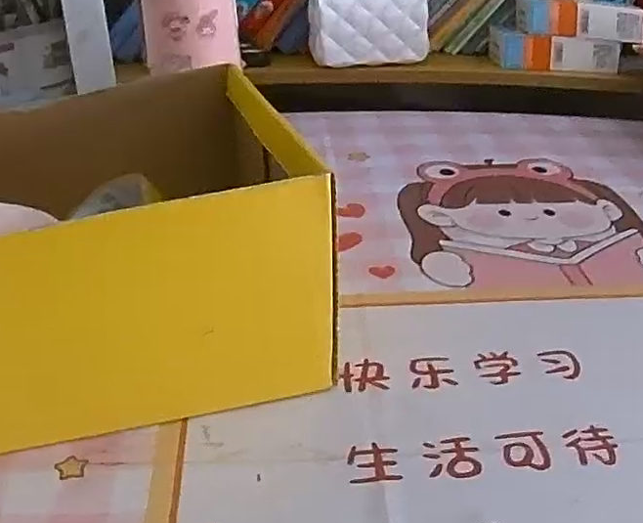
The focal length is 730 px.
**If I'm looking through this camera, how far away is the point at (x=473, y=466) (centimeters)? No need to be exact. Just the number.**
33

**Of the point at (x=107, y=391) and the point at (x=312, y=86), which has the smaller depth?**
point at (x=107, y=391)

**From this vantage point, how far off is the point at (x=20, y=414) (centimeters)? No need to be exact. Just the number.**
32

